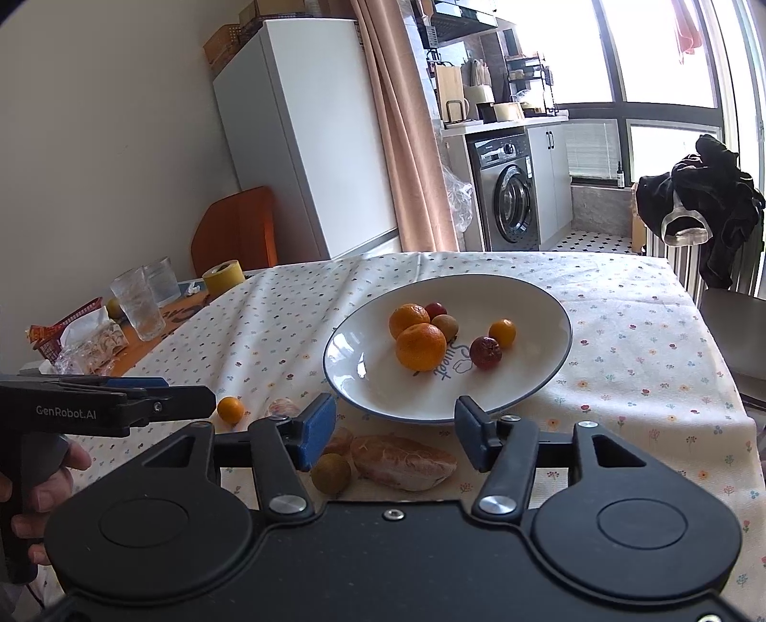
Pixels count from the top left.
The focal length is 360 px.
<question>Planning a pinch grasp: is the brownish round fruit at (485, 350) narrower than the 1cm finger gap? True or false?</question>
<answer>False</answer>
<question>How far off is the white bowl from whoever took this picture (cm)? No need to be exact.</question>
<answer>Approx. 32cm</answer>
